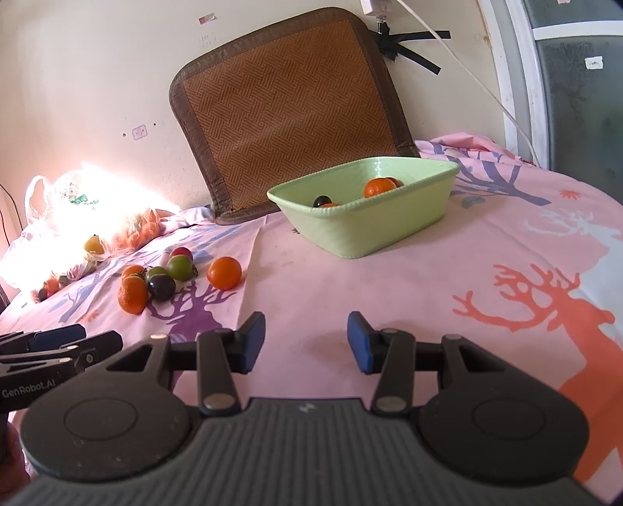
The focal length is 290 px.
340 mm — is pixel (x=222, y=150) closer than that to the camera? No
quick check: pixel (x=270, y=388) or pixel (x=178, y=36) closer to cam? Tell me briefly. It looks like pixel (x=270, y=388) is nearer.
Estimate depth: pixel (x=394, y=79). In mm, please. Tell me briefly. About 454 mm from the camera.
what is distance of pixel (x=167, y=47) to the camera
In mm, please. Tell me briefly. Pixel (x=167, y=47) sits about 408 mm away.
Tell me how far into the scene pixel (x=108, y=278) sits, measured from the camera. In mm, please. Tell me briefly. Its depth is about 346 mm.
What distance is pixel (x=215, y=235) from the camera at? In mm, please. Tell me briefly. Roughly 421 mm from the viewpoint.
